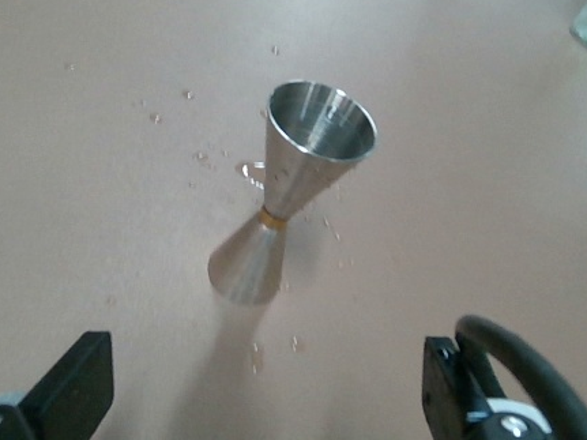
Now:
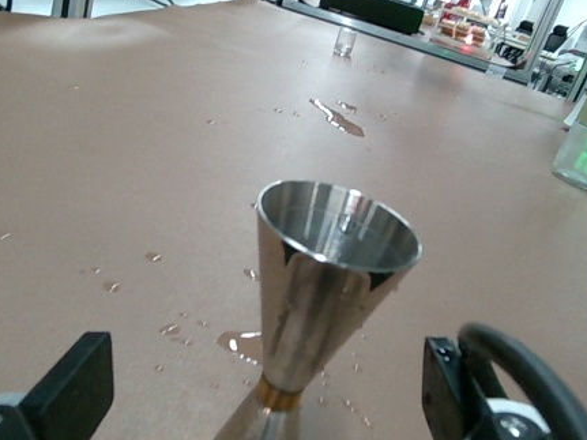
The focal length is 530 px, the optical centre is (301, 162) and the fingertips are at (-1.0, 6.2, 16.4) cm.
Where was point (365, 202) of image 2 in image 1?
[347, 101]
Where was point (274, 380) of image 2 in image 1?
[270, 210]
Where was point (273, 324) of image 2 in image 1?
[270, 179]
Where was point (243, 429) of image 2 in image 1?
[247, 236]
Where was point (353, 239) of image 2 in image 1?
[335, 125]
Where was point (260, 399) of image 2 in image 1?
[261, 219]
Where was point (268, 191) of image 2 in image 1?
[276, 90]
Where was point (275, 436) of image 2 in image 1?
[269, 244]
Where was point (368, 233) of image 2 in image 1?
[346, 123]
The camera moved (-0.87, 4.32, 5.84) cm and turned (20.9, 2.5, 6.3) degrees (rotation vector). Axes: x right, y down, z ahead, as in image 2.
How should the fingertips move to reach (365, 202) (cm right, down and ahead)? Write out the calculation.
Match in image 1: (347, 101)
Lens distortion: small
Without the rotation = (347, 101) rotated by (-20.9, -2.5, -6.3) degrees = (328, 293)
Shift in y = 293 − 202 = 91 px
Pixels from centre = 293 − 162 = 131 px
Depth = (focal length × move down − pixels from centre × move ahead) / shift = (530 × 4.32 − 131 × 5.84) / 91 = (2289.6 − 765.04) / 91 = 1524.56 / 91 = 16.8 cm
Right of the camera = (x − centre x) × depth / focal length = (365 − 301) × 16.8 / 530 = 2.0 cm
Down from the camera = (y − centre y) × depth / focal length = (202 − 162) × 16.8 / 530 = 1.3 cm
Offset = (right, down, depth) − fingertips = (2.0, 1.3, 16.8) − (-1.0, 6.2, 16.4) = (3.0, -4.9, 0.4) cm
Between the fingers? no
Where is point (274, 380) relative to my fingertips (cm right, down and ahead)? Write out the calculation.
Match in image 1: (270, 210)
Lens distortion: small
Without the rotation = (270, 210) rotated by (-20.9, -2.5, -6.3) degrees = (259, 427)
Shift in y = 427 − 380 = 47 px
Pixels from centre = 427 − 162 = 265 px
Depth = (focal length × move down − pixels from centre × move ahead) / shift = (530 × 4.32 − 265 × 5.84) / 47 = (2289.6 − 1547.6) / 47 = 742 / 47 = 15.8 cm
Right of the camera = (x − centre x) × depth / focal length = (274 − 301) × 15.8 / 530 = -0.8 cm
Down from the camera = (y − centre y) × depth / focal length = (380 − 162) × 15.8 / 530 = 6.5 cm
Offset = (right, down, depth) − fingertips = (-0.8, 6.5, 15.8) − (-1.0, 6.2, 16.4) = (0.2, 0.3, -0.6) cm
Between the fingers? yes
